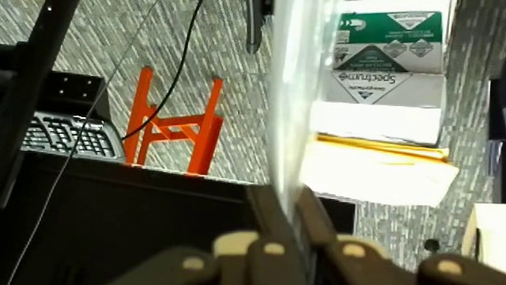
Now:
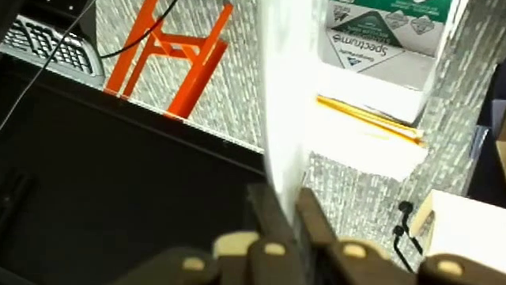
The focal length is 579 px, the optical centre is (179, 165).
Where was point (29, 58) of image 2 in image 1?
[52, 152]
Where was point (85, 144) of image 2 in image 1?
[127, 221]
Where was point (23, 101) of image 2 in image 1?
[56, 191]
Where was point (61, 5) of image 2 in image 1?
[75, 94]
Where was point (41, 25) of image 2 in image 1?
[59, 117]
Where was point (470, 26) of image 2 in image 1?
[456, 49]
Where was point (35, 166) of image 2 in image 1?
[81, 254]
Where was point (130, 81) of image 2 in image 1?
hidden
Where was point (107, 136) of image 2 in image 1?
[147, 209]
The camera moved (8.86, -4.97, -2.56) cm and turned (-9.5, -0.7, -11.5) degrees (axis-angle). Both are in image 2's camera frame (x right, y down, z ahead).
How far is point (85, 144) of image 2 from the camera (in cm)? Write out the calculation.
Match in image 1: (127, 221)
Lens distortion: small
With the camera's turn undone = (127, 221) rotated by (9.5, 0.7, 11.5) degrees = (134, 115)
Disparity in x = 134 - 85 = 49 px
Pixels from centre = 134 - 179 = -45 px
Depth = (focal length * move right - pixels from centre * move ahead) / disparity = (579 * 8.86 - (-45) * (-2.56)) / 49 = (5129.94 - 115.2) / 49 = 5014.74 / 49 = 102.3 cm
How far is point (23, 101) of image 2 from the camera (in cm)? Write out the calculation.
Match in image 1: (56, 191)
Lens distortion: small
With the camera's turn undone = (56, 191) rotated by (9.5, 0.7, 11.5) degrees = (69, 71)
Disparity in x = 69 - 23 = 46 px
Pixels from centre = 69 - 179 = -110 px
Depth = (focal length * move right - pixels from centre * move ahead) / disparity = (579 * 8.86 - (-110) * (-2.56)) / 46 = (5129.94 - 281.6) / 46 = 4848.34 / 46 = 105.4 cm
